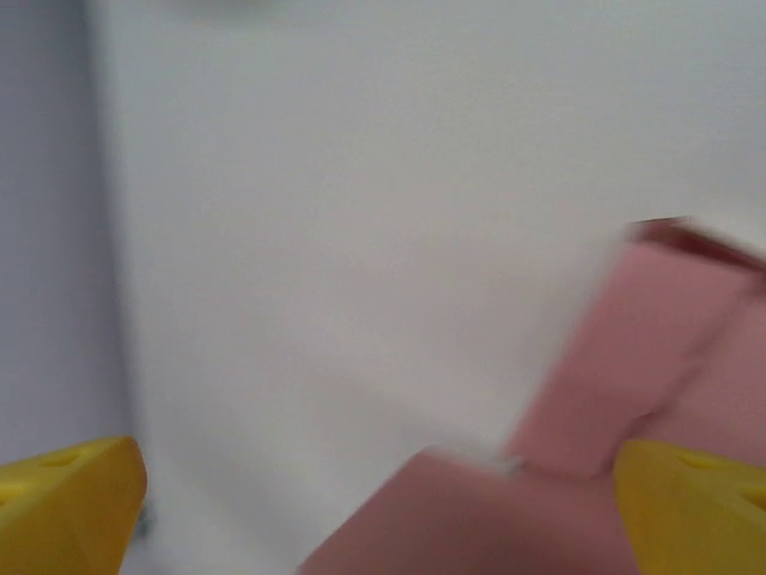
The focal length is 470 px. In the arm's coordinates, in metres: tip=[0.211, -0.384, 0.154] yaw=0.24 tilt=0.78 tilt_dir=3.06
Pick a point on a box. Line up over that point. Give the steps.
Box: at (652, 334)
Where the gripper would land: (608, 321)
Offset right in the image ≈ 0.015 m
Offset up in the image ≈ -0.003 m
Image right, in the arm's axes = (cos(yaw), sin(yaw)) = (cos(0.24), sin(0.24)) = (0.971, 0.238)
Image up, in the arm's axes = (-sin(yaw), cos(yaw)) = (-0.238, 0.971)
Move = offset right × image right + offset up × image up = 0.015 × (0.971, 0.238) + (-0.003) × (-0.238, 0.971) = (0.015, 0.001) m
New position = tip + move = (0.211, -0.384) + (0.015, 0.001) = (0.226, -0.383) m
Distance to move = √(0.015² + 0.001²) = 0.015 m
Already lined up (within 0.02 m)? 0.015 < 0.02, so yes
